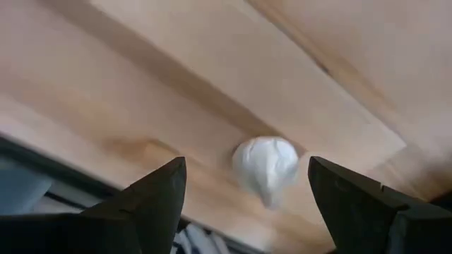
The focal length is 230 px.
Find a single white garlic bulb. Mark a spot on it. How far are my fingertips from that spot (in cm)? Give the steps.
Where the fingertips would meet: pixel (252, 166), depth ≈ 10.9 cm
Single white garlic bulb: pixel (266, 167), depth ≈ 10.5 cm
Forward = object depth − fingertip depth = 10.5 − 10.9 = -0.4 cm
Right of the fingertips ≈ 0.6 cm
Down from the fingertips ≈ 0.0 cm
Straight-line distance = √(forward² + right² + down²) = √((-0.4)² + 0.6² + 0.0²) = 0.7 cm
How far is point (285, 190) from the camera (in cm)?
13.9
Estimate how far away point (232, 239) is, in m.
0.17
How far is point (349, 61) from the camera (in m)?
0.09
